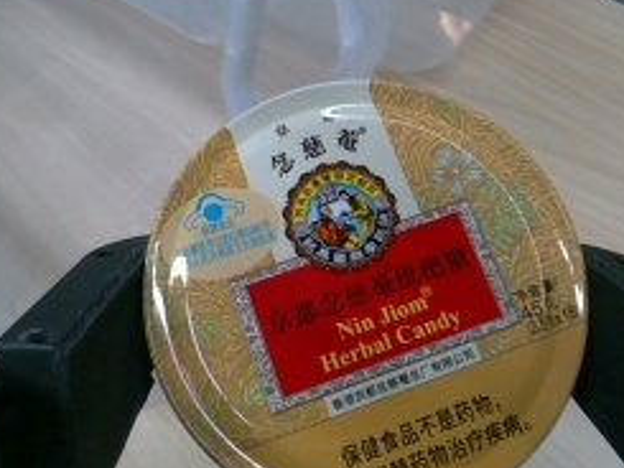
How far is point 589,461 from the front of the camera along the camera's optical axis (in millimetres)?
219

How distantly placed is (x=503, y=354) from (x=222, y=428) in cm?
4.2

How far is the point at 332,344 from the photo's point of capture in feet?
0.265

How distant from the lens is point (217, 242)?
84 millimetres

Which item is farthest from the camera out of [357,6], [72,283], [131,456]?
[131,456]

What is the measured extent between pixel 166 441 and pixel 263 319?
0.172 metres

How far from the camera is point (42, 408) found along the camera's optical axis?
6.5 cm

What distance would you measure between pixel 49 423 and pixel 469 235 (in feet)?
0.207

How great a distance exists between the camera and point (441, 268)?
84 mm

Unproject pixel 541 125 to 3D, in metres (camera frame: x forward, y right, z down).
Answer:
(0.305, 0.126, -0.060)

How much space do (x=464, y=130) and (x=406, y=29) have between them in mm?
281

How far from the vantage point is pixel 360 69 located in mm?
204

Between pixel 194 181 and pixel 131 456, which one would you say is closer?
pixel 194 181

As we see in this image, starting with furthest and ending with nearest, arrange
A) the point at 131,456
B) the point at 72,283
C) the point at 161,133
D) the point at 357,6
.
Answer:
the point at 161,133 > the point at 131,456 > the point at 357,6 > the point at 72,283

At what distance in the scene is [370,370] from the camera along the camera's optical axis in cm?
8.0

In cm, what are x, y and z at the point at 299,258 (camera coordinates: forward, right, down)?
(8.3, -0.2, 0.4)

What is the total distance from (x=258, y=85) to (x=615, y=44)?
217 millimetres

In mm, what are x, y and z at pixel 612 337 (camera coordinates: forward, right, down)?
(82, 44, 15)

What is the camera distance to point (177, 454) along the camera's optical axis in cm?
22.5

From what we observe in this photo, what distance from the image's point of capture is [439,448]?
0.078 metres

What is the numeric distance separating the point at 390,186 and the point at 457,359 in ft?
0.091

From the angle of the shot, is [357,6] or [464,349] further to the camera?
[357,6]

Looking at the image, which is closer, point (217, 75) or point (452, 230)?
point (452, 230)
